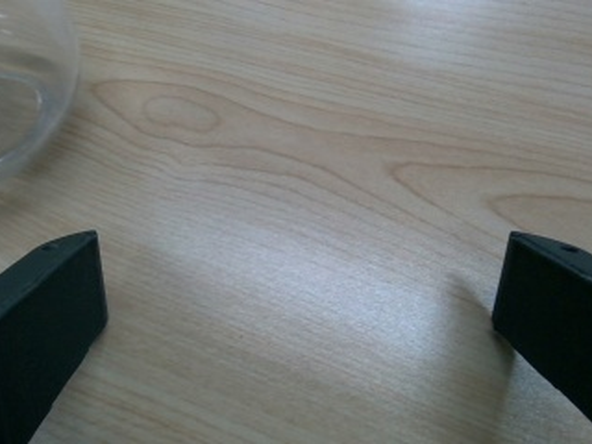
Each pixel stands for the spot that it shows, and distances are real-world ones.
Say how far pixel (49, 176) is from pixel (446, 308). Answer in a sentence.

My estimate is 4.5 inches.

Looking at this photo, what's the depth of pixel (382, 102)? Answer in a sentence.

Its depth is about 5.1 inches.

Depth reading at pixel (219, 193)? Tell me briefly.

Maybe 4.4 inches.

What's the length of the vector from pixel (406, 376) to pixel (382, 102)? Tell me briefly.

3.2 inches

whether pixel (446, 308) is farther from the viewer than pixel (548, 148)
Answer yes or no.

no

Along the viewing direction, how far away is pixel (49, 176)? Tell me briefly.

Roughly 4.3 inches.

camera to pixel (406, 376) distance pls
Tell me briefly.

About 3.7 inches from the camera.

Is the camera more than 2 inches away from pixel (132, 426)? Answer yes or no.

yes

